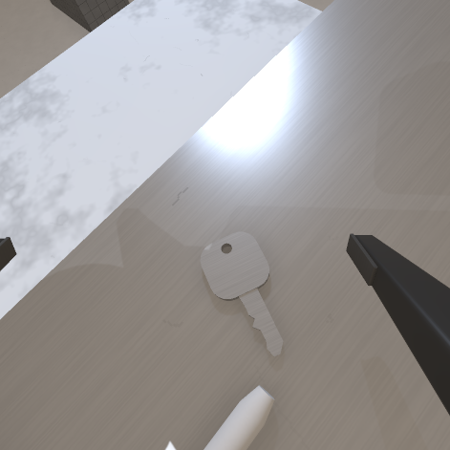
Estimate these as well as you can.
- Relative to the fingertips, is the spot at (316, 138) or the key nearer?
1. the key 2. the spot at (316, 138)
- 1
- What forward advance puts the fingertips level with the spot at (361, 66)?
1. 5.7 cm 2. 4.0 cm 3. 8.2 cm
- 3
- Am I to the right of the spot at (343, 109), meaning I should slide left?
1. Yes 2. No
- 2
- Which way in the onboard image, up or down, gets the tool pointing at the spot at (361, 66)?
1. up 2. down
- 1
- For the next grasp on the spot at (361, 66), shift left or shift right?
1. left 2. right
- 2
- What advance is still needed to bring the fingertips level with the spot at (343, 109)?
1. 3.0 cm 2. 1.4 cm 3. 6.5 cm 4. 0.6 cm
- 3
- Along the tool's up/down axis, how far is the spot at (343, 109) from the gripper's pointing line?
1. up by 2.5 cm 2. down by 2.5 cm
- 1
